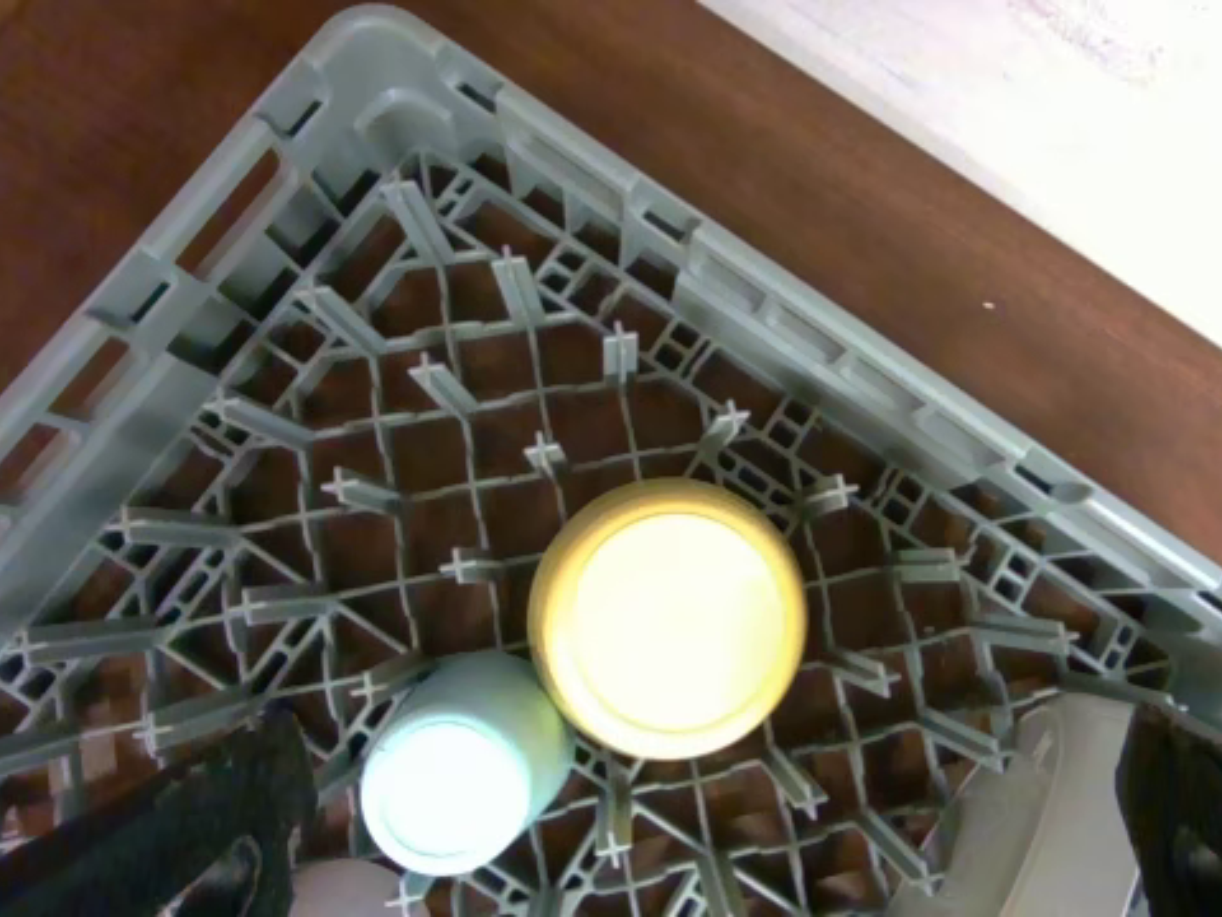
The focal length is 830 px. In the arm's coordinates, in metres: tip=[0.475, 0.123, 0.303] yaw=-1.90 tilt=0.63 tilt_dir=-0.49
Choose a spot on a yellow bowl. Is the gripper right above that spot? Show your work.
Yellow bowl: pixel (665, 602)
Going straight down, the gripper lands at: (646, 644)
Offset right in the picture ≈ 0.007 m
Offset up in the picture ≈ 0.016 m
Picture right, in the arm's axes = (cos(yaw), sin(yaw)) = (cos(-1.90), sin(-1.90)) = (-0.323, -0.946)
Picture up, in the arm's axes = (-sin(yaw), cos(yaw)) = (0.946, -0.323)
Move = offset right · picture right + offset up · picture up = 0.007 · (-0.323, -0.946) + 0.016 · (0.946, -0.323) = (0.013, -0.012) m
New position = tip + move = (0.475, 0.123) + (0.013, -0.012) = (0.488, 0.111) m
Length of the move = √(0.013² + (-0.012)²) = 0.018 m
Lined up (within 0.02 m)? 0.018 < 0.02, so yes
